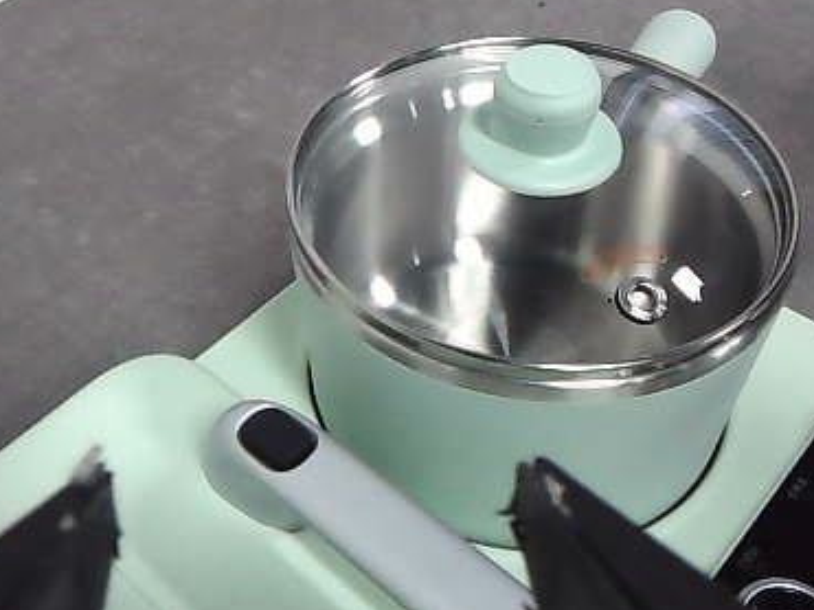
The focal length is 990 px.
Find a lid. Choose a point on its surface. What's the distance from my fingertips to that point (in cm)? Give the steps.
Where the fingertips would meet: at (324, 495), depth ≈ 12.3 cm
Lid: at (503, 167), depth ≈ 29.9 cm
Ahead = object depth - fingertip depth = 29.9 - 12.3 = 17.6 cm
Right of the fingertips ≈ 5.5 cm
Down from the fingertips ≈ -5.6 cm
Total distance = sqrt(ahead^2 + right^2 + down^2) = sqrt(17.6^2 + 5.5^2 + (-5.6)^2) = 19.3 cm
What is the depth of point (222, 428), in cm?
28.8
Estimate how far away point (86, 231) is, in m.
0.53
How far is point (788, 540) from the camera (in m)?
0.32
